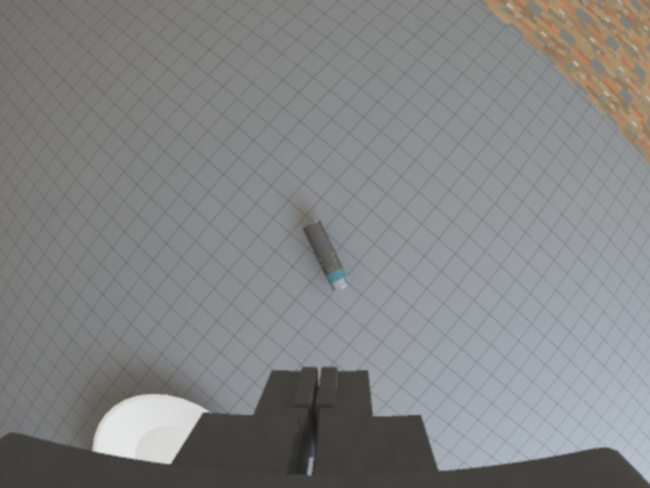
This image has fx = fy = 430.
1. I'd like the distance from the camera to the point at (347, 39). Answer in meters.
0.322 m
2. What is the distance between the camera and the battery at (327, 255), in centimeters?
30.0 cm
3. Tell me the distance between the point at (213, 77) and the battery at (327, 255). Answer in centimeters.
17.2 cm
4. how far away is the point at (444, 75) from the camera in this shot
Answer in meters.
0.320 m
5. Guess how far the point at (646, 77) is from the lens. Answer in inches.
48.8 in
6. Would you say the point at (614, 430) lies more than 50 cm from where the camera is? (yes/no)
no
